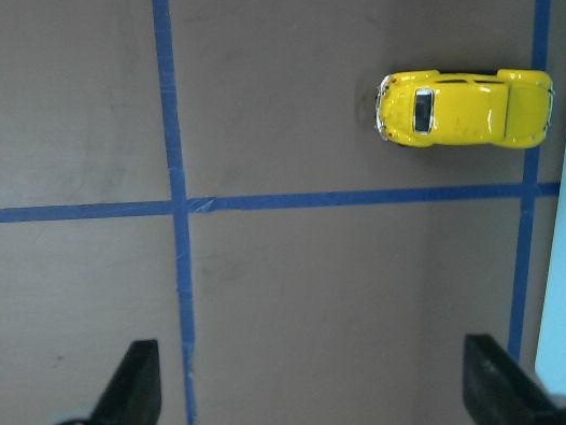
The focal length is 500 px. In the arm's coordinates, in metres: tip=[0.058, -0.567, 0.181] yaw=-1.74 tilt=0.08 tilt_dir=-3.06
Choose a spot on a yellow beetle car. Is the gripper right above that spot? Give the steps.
Yellow beetle car: pixel (427, 108)
Spot straight below the gripper: (284, 206)
Gap right in the picture: about 0.084 m
Gap up in the picture: about 0.067 m
Picture right, in the arm's axes = (cos(yaw), sin(yaw)) = (cos(-1.74), sin(-1.74)) = (-0.168, -0.986)
Picture up, in the arm's axes = (-sin(yaw), cos(yaw)) = (0.986, -0.168)
Move = gap right * picture right + gap up * picture up = 0.084 * (-0.168, -0.986) + 0.067 * (0.986, -0.168) = (0.052, -0.094) m
Goal = tip + move = (0.058, -0.567) + (0.052, -0.094) = (0.110, -0.661) m
Length of the move = sqrt(0.052^2 + (-0.094)^2) = 0.107 m
Lined up (within 0.02 m)? 0.107 >= 0.02, so no
